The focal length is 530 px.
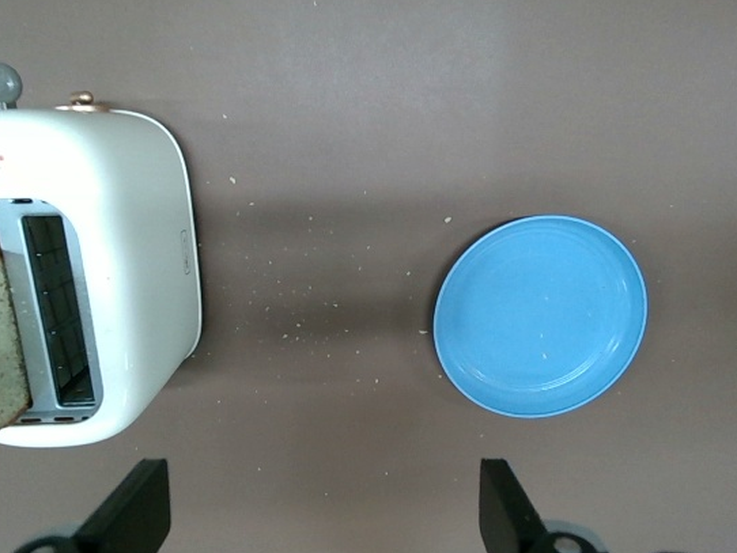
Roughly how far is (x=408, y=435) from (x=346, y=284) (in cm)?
17.4

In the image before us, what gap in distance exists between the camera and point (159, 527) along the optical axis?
0.145 m

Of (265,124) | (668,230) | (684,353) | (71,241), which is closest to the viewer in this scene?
(71,241)

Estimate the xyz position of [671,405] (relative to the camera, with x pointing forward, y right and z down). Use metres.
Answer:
(0.544, 0.311, 0.133)

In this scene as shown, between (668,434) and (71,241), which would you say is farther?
(668,434)

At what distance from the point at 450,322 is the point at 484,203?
11.5 centimetres

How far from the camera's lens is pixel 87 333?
0.334 m

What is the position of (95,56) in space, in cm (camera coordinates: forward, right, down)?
(43.4, -23.0, -18.6)

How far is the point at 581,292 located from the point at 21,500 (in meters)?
0.612

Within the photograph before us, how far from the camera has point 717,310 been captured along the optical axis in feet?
1.698

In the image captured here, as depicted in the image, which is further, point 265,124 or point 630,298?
point 630,298

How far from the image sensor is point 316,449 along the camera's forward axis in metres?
0.543

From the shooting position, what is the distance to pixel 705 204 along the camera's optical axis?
0.488 meters

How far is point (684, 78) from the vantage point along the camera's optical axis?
1.499 ft

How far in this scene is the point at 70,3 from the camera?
1.386 feet

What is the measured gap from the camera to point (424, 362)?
1.710 feet

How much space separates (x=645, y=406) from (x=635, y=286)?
142 millimetres
